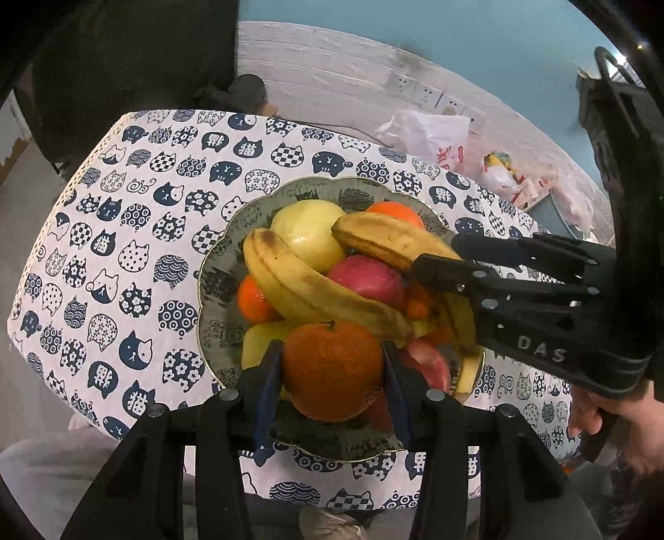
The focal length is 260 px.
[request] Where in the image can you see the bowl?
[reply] x=207, y=290
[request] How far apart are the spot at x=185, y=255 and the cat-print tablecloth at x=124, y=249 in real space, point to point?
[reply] 81 mm
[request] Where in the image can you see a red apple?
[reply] x=365, y=278
